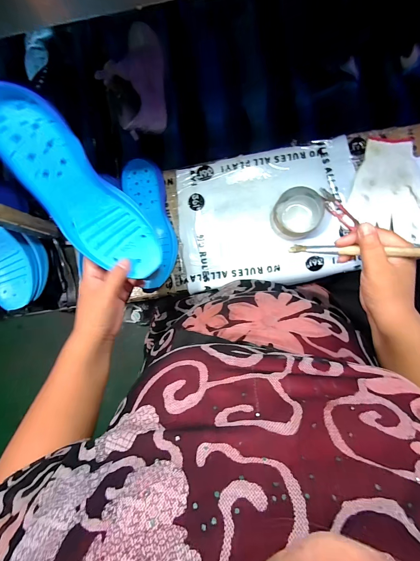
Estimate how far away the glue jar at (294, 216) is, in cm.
48.4
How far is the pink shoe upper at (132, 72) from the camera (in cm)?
55.7
